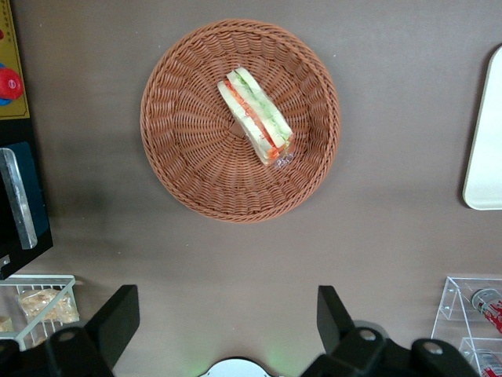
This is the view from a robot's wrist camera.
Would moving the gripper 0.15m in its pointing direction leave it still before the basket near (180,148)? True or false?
true

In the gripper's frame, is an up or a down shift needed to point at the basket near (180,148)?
up

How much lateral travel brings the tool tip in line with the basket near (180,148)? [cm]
left: 10.7

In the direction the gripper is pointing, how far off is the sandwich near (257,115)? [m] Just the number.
0.252

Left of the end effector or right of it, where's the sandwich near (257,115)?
right

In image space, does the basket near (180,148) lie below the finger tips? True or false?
false

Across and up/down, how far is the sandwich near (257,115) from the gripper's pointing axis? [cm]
right: 1.9 / up: 11.1

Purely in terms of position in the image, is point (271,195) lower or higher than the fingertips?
higher

